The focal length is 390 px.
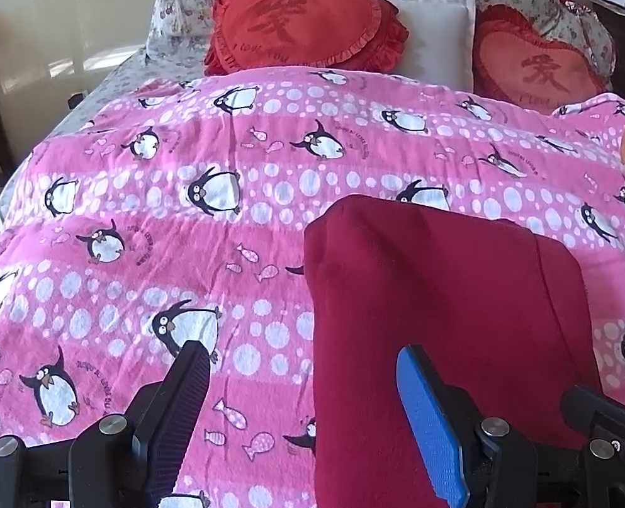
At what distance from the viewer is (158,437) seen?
0.073m

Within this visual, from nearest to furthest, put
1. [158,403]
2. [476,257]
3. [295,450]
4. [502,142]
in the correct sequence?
[158,403] → [295,450] → [476,257] → [502,142]

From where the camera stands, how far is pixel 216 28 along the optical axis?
763mm

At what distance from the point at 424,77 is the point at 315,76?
407 millimetres

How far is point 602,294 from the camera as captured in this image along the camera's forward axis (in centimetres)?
28.4

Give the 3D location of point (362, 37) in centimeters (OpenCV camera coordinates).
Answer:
(9.9, -41.9, 66.4)

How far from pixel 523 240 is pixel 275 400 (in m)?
0.195

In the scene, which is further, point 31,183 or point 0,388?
point 31,183

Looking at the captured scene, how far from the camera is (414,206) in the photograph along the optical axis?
27.9cm

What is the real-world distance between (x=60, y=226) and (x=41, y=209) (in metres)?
0.089

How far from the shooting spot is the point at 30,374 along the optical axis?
21.6 cm

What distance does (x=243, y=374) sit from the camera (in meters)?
0.250

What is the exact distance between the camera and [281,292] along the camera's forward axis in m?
0.301

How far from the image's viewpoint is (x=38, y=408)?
0.201 meters

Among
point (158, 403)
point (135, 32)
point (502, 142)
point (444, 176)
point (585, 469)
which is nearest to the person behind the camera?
point (585, 469)

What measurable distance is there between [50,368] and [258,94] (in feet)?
1.147

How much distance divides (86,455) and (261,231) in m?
0.280

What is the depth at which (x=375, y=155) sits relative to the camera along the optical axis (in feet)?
1.196

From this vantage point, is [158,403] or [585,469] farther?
[158,403]

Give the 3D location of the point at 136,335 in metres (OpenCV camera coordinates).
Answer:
(-0.129, 0.059, 0.260)

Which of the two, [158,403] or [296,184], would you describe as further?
[296,184]

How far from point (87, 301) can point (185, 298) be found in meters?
0.080

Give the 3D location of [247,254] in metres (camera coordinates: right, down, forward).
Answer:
(-0.055, 0.000, 0.323)
